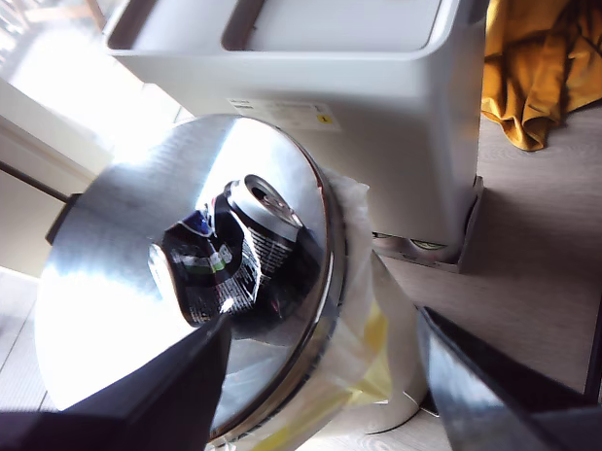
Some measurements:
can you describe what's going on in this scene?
a crushed dark drink can is resting on the shiny lid of a bin lined with a plastic bag. next to it is a big light grey plastic container, and some mustard-coloured fabric lies on the floor in the corner. bright light is reflecting off the metal, and dark gripper fingers show at the bottom.
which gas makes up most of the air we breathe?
nitrogen
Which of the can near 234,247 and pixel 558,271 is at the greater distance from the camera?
Pixel 558,271.
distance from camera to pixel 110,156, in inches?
26.0 in.
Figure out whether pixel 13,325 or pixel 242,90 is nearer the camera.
Pixel 242,90.
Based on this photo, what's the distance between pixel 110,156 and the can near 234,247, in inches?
17.3 in.
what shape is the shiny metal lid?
it's round, like a flat disc.
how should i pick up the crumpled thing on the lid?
grip it gently around its sides and watch out for any sharp creased edges.
